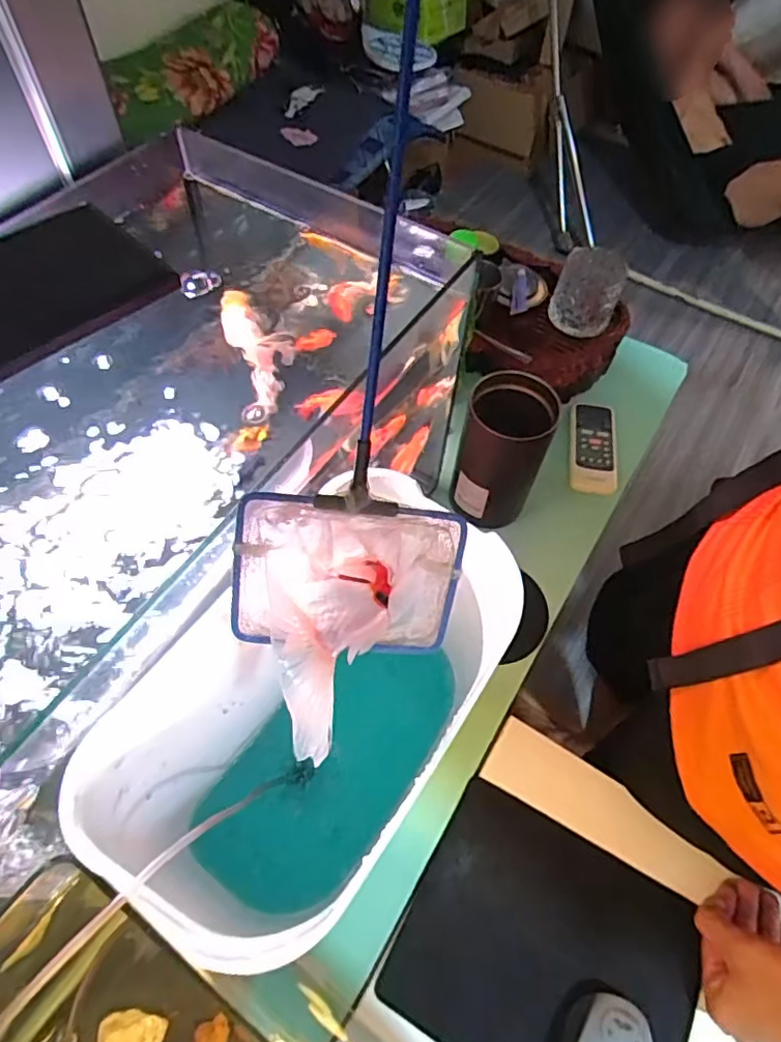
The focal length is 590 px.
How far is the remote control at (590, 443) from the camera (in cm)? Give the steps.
Opposite edges: (593, 404), (593, 494)
Real size across the view ≈ 10.9 cm
Apparent size = 494 − 404 = 90 px
Distance from the camera = focal length × real size ÷ apparent size = 590 × 10.9 ÷ 90 = 71.5 cm
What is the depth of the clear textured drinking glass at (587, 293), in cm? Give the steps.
Opposite edges: (605, 247), (570, 337)
Real size across the view ≈ 12.7 cm
Apparent size = √((605 − 570)² + (337 − 247)²) = 97 px
Distance from the camera = focal length × real size ÷ apparent size = 590 × 12.7 ÷ 97 = 77.2 cm
